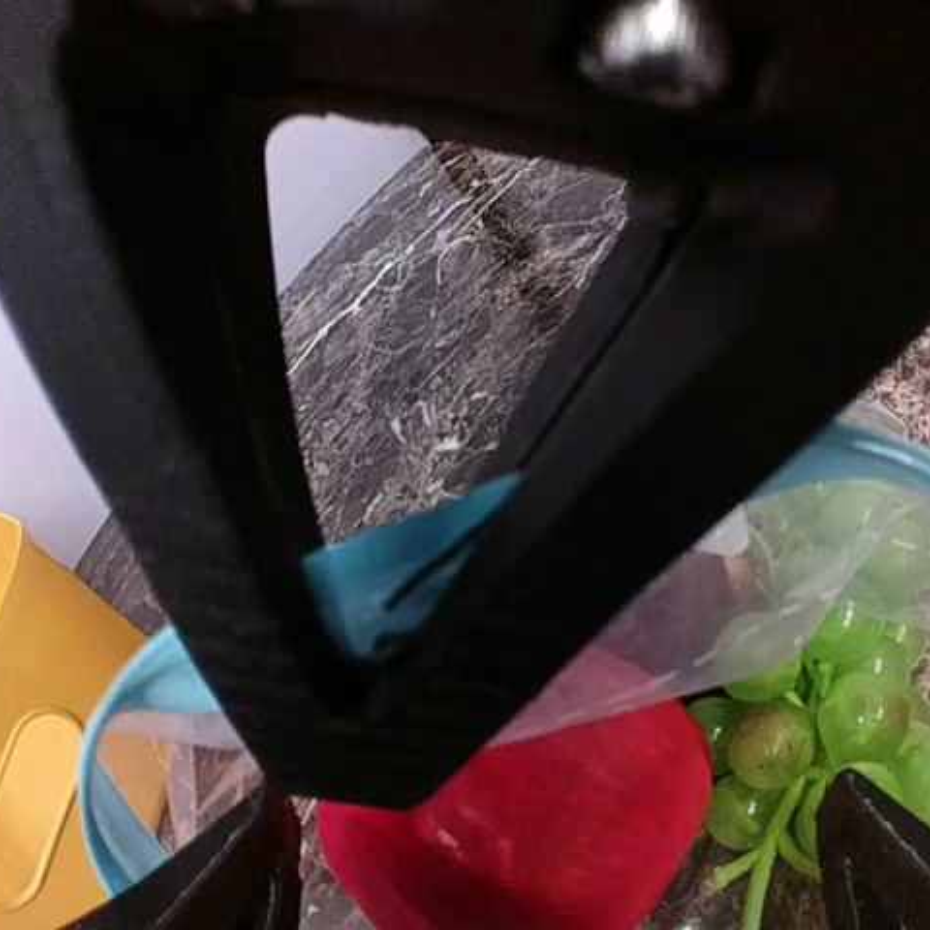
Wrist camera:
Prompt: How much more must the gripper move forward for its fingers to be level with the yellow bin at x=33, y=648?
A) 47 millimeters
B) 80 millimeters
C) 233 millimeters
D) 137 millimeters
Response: B)

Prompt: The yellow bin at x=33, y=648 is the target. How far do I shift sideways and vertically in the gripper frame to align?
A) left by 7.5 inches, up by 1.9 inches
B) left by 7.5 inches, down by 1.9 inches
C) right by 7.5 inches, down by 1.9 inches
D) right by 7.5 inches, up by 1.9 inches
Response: B)

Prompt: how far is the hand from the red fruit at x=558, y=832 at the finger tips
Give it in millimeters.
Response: 2 millimeters

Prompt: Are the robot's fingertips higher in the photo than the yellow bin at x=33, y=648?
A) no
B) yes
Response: A)

